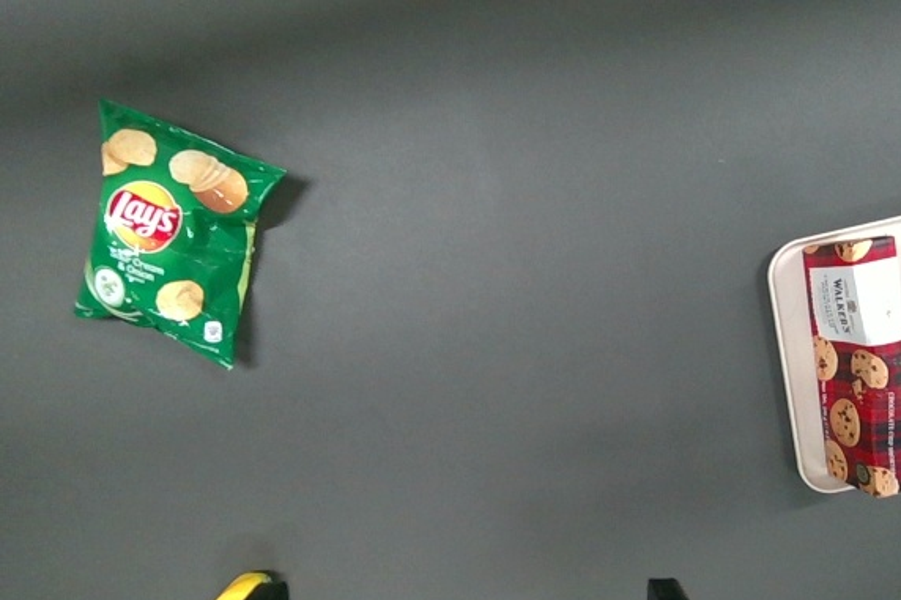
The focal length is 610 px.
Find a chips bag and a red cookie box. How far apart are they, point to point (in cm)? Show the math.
Chips bag: pixel (169, 260), depth ≈ 57.6 cm
Red cookie box: pixel (852, 276), depth ≈ 53.7 cm
Gap in the image plane ≈ 62.7 cm
Depth gap = 57.6 − 53.7 = 3.9 cm
Distance = √(gap in the image plane² + depth gap²) = √(62.7² + 3.9²) = 62.8 cm
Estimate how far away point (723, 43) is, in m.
0.58
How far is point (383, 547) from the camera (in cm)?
67.0
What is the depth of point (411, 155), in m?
0.60
